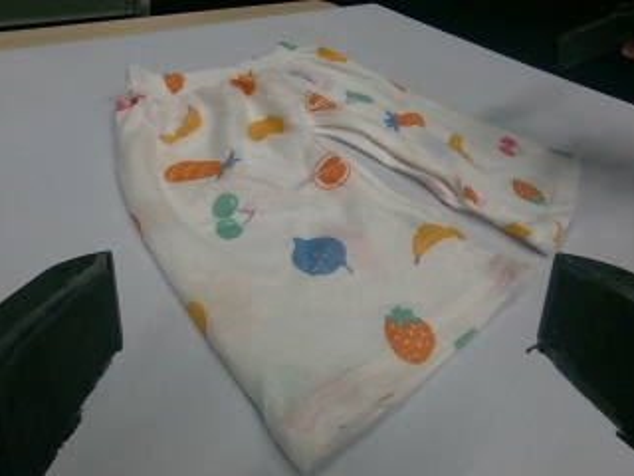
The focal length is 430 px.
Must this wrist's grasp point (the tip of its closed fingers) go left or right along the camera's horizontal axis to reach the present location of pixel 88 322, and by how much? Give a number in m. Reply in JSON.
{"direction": "left", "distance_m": 0.041}

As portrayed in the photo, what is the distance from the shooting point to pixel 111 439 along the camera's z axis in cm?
14.0

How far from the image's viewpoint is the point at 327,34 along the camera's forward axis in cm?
49.6

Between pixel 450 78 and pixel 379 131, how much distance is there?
7.73 inches

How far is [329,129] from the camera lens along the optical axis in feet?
1.039

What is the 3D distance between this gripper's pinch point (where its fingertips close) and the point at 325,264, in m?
0.104

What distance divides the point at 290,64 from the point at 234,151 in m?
0.153

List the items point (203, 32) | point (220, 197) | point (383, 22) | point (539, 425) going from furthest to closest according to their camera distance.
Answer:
point (383, 22), point (203, 32), point (220, 197), point (539, 425)

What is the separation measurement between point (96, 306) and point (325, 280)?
5.72 inches

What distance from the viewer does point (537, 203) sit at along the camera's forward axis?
30.6cm

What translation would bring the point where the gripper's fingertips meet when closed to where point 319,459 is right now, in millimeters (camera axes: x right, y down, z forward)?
(-2, 67, 32)

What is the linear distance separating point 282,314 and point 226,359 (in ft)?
0.107

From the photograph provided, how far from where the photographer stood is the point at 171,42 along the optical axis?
398 mm

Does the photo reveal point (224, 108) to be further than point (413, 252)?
Yes

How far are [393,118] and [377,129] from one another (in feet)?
0.152

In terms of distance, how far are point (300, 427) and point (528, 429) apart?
95 millimetres

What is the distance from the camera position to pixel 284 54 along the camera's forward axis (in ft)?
1.293

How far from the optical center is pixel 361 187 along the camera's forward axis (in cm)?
26.6

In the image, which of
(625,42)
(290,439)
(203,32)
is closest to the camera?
(290,439)

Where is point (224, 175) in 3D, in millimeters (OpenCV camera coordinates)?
(-55, -37, 251)

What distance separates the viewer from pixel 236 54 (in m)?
0.405

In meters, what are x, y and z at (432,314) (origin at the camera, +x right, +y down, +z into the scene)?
(0.055, 0.036, 0.208)

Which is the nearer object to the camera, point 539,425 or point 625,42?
point 539,425

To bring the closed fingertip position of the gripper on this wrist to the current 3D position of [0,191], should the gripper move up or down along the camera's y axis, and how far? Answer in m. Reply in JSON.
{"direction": "up", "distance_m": 0.032}

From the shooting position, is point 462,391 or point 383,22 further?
point 383,22

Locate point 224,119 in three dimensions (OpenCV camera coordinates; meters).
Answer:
(-0.064, -0.081, 0.294)

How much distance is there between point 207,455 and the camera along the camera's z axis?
0.470ft
